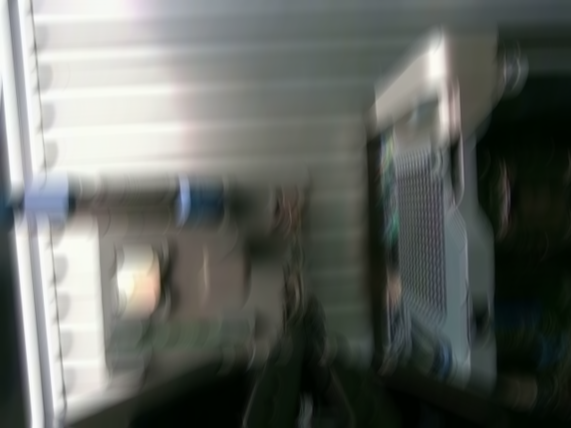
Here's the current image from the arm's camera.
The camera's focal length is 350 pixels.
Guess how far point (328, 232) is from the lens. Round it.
37 cm

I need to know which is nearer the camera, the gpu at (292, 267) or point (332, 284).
the gpu at (292, 267)

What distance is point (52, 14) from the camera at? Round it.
36 cm

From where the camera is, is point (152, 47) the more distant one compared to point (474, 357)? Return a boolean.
true

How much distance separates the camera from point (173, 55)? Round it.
36 cm

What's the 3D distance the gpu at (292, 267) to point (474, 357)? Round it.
15 cm

